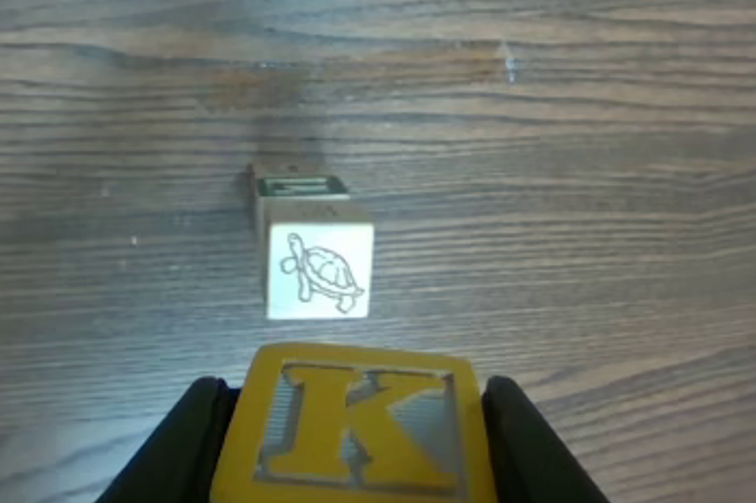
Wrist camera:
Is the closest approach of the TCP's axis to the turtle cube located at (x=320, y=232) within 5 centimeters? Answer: yes
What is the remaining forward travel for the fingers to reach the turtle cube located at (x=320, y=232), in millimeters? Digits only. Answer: 102
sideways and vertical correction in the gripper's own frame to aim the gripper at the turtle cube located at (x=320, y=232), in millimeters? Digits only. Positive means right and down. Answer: (-4, 32)
